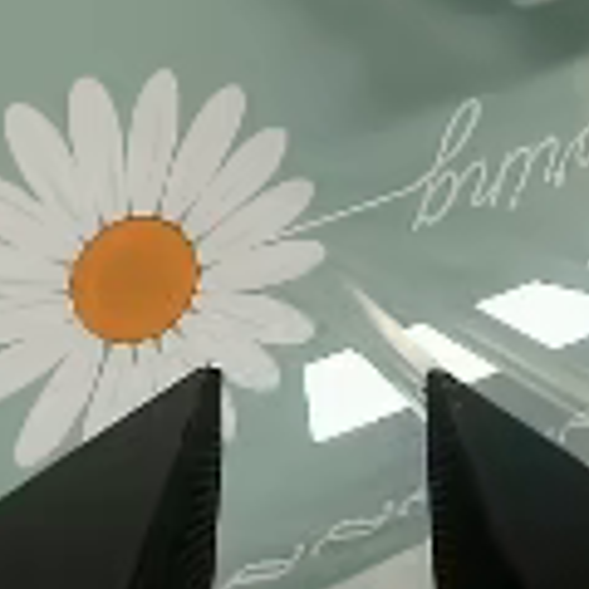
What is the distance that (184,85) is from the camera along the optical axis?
1.038 feet

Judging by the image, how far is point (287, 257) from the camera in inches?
13.69

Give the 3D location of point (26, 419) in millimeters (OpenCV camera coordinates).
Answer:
(-72, 34, 324)

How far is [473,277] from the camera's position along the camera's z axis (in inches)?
15.12

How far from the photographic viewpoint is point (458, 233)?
376 millimetres

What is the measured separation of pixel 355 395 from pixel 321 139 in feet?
0.277

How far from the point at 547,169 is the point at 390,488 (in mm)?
117

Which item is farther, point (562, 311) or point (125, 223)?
point (562, 311)

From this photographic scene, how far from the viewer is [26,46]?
294mm

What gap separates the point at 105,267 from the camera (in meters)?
0.321

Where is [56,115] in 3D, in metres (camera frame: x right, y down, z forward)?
(-0.061, -0.046, 0.302)

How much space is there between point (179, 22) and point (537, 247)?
151 millimetres

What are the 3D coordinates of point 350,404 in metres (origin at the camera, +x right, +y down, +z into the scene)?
(0.018, 0.035, 0.375)

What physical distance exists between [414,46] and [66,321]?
129 millimetres

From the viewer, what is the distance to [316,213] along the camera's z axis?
34.8 cm

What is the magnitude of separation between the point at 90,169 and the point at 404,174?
100 millimetres

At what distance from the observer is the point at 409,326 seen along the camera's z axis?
37.7 cm

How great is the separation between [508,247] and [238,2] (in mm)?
128

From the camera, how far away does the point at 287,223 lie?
34.4cm
